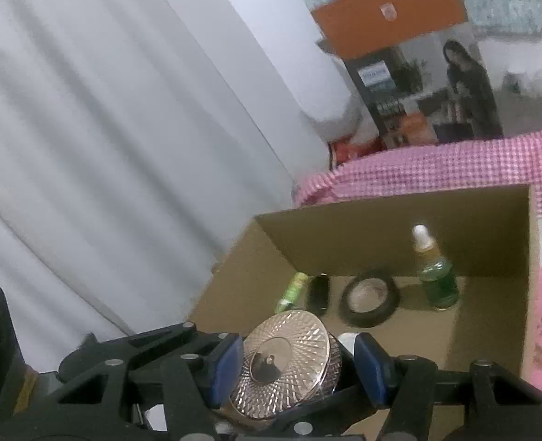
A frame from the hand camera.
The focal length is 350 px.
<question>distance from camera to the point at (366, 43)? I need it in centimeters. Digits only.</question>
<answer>92.0</answer>
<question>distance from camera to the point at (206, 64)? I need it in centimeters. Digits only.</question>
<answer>133.0</answer>
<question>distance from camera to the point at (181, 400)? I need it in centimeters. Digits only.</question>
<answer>6.9</answer>
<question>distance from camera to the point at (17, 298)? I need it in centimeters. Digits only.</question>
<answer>84.2</answer>
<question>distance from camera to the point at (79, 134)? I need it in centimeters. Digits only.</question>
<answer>101.6</answer>
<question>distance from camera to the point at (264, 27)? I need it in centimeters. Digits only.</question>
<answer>125.5</answer>
